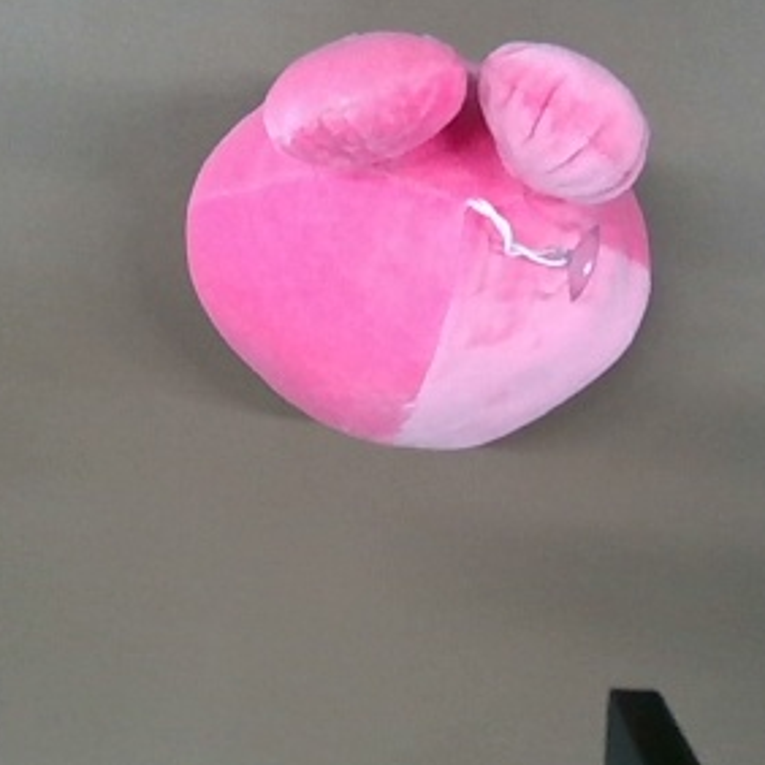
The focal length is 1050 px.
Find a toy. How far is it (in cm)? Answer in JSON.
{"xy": [416, 240], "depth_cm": 34.8}
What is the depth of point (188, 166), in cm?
48.7
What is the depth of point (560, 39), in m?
0.473
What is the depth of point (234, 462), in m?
0.514
